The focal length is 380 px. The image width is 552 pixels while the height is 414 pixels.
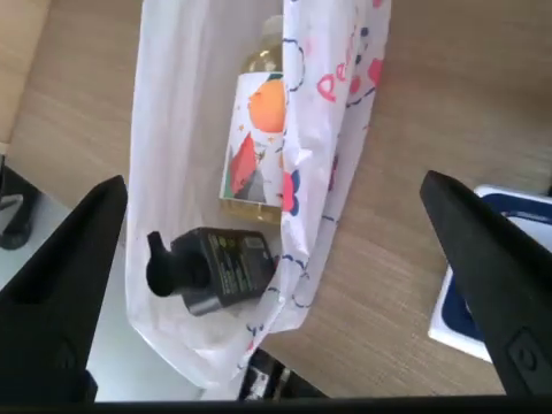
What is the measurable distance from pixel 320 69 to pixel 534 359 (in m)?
0.22

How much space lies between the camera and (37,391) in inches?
2.32

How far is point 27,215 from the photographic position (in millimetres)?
1683

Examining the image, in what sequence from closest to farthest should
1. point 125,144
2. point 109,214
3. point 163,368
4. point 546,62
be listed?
point 109,214
point 546,62
point 125,144
point 163,368

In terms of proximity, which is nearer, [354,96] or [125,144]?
[354,96]

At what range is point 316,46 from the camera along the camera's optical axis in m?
0.25

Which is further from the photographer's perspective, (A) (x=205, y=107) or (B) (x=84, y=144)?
(B) (x=84, y=144)

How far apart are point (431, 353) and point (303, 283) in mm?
113

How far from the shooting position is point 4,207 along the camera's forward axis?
156.9 centimetres

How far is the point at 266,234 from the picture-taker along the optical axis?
0.35 m

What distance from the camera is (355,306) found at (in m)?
0.33

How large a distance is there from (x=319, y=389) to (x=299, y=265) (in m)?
0.13

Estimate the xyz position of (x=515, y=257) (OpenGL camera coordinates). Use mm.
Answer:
(52, -11, -87)

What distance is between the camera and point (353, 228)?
341 millimetres

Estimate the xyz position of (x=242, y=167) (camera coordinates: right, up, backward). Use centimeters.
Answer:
(-2.9, 3.4, -32.0)

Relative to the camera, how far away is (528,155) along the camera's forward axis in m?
0.29

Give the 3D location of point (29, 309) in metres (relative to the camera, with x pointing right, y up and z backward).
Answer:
(-0.048, -0.020, -0.070)

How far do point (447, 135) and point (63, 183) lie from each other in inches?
19.03

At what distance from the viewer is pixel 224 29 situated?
1.123ft

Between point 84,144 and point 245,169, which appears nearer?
point 245,169

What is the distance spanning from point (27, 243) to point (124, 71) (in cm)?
165.7

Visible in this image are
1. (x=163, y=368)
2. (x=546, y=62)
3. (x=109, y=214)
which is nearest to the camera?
(x=109, y=214)

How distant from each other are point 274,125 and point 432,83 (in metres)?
0.14
